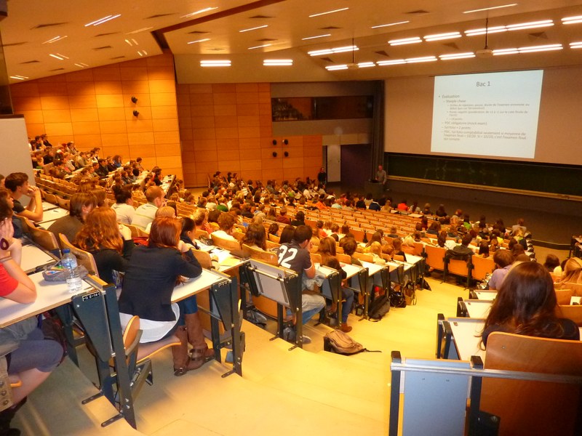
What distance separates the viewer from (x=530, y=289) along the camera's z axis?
2.35 metres

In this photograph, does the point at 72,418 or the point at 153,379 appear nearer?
the point at 72,418

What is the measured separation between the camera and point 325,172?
21.0 m

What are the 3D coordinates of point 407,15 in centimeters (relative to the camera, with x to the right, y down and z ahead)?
(255, -444, 919)

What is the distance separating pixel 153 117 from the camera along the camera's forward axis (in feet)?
53.7

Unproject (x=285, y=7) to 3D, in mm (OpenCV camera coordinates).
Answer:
(-106, -4089, 8133)

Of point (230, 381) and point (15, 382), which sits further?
point (230, 381)

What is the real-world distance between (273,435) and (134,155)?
15.4 m

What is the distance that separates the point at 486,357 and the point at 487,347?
53 mm

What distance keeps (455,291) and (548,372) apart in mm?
6458

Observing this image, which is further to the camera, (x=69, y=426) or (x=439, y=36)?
(x=439, y=36)

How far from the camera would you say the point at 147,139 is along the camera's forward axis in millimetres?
16453

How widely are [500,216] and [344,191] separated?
767cm

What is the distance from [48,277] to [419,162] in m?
17.9

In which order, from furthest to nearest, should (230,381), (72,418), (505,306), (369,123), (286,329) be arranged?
1. (369,123)
2. (286,329)
3. (230,381)
4. (72,418)
5. (505,306)

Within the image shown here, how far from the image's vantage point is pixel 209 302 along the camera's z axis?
3.61 meters

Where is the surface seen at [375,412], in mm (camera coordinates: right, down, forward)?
(687, 1577, 3395)

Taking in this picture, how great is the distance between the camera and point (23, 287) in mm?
2471

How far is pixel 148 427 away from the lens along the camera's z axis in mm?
2896

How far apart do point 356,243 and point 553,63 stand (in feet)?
37.0

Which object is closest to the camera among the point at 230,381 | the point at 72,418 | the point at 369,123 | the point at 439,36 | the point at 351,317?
the point at 72,418

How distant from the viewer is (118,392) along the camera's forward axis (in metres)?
2.97

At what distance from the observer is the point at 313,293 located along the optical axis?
193 inches
